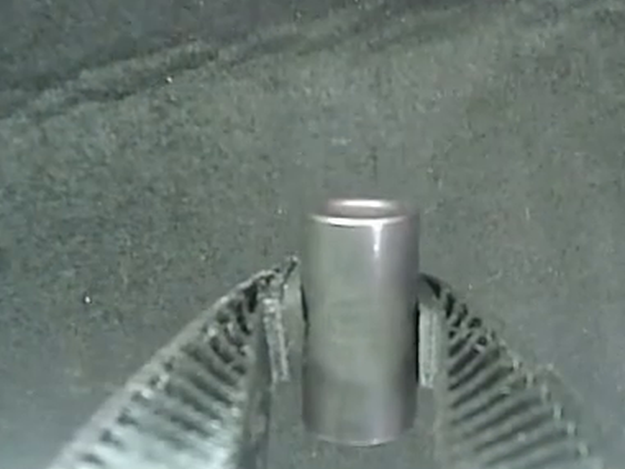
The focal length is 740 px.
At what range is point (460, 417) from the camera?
98 millimetres

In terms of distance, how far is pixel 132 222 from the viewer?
200 millimetres

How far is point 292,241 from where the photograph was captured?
0.20 metres

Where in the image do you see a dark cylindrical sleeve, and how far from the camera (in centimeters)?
[361, 279], 11.9 centimeters

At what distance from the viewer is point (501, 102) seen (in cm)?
18.0

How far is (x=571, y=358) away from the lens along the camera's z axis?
0.19m

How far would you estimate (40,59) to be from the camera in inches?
7.62

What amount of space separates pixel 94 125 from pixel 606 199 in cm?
13.2

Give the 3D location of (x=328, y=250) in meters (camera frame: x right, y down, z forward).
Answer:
(0.003, 0.002, 0.119)

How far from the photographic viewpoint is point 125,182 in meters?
0.20

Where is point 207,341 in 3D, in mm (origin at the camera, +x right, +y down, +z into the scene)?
(-15, 15, 111)

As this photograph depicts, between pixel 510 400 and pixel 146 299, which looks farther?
pixel 146 299

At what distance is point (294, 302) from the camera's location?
124mm

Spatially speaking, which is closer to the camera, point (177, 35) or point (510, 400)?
point (510, 400)

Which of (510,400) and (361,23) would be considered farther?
(361,23)

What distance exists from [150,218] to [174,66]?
1.59 inches

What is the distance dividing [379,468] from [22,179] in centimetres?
12.2

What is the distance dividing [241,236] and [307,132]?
0.03 meters
